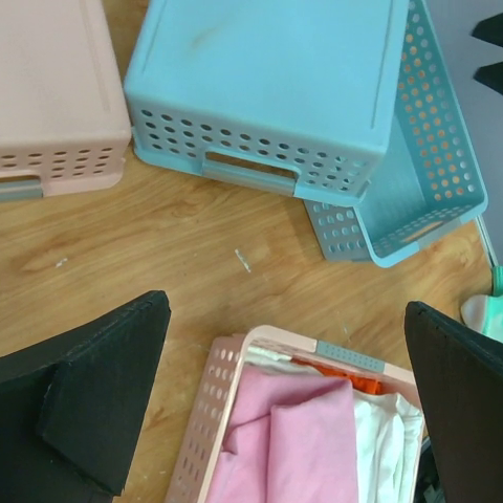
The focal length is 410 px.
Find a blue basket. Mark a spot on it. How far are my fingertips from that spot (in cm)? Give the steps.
Where the fingertips would meet: pixel (284, 306), depth ≈ 14.9 cm
Blue basket: pixel (283, 84), depth ≈ 29.1 cm
Forward = object depth - fingertip depth = 29.1 - 14.9 = 14.2 cm
Right of the fingertips ≈ -0.1 cm
Down from the fingertips ≈ -14.0 cm
Straight-line distance = √(forward² + right² + down²) = √(14.2² + (-0.1)² + (-14.0)²) = 19.9 cm
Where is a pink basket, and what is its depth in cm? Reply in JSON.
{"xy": [203, 437], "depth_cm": 31.2}
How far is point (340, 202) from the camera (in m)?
0.37
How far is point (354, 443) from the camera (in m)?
0.36
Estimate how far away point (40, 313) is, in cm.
30.4
